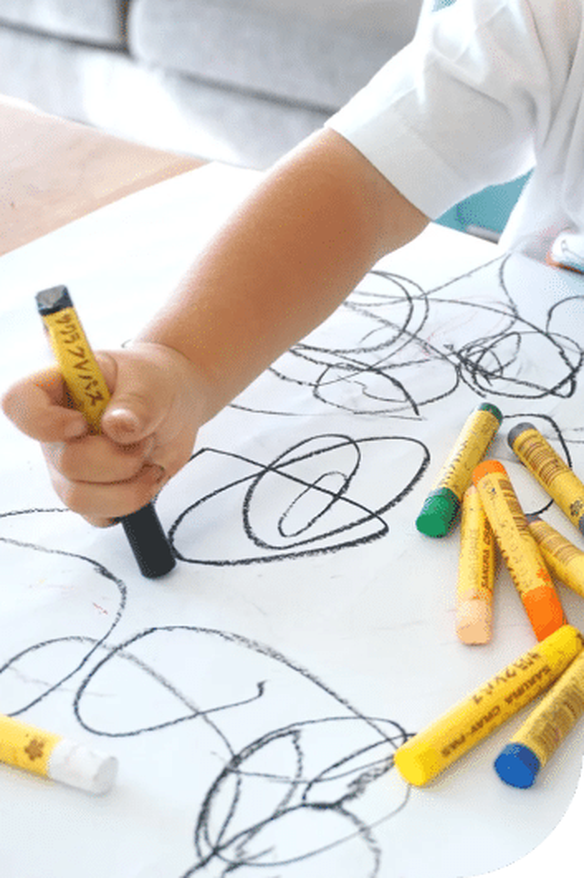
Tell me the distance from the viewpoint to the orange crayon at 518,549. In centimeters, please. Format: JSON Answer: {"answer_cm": 35.8}
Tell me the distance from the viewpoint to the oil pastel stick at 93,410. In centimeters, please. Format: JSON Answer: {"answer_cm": 34.3}
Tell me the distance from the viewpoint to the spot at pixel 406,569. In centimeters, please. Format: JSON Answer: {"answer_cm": 36.2}
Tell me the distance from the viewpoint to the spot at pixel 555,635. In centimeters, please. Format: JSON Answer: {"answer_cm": 33.6}
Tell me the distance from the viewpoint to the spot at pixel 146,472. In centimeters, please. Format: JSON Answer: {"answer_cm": 36.1}
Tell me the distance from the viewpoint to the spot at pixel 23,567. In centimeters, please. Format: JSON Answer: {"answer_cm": 36.3}
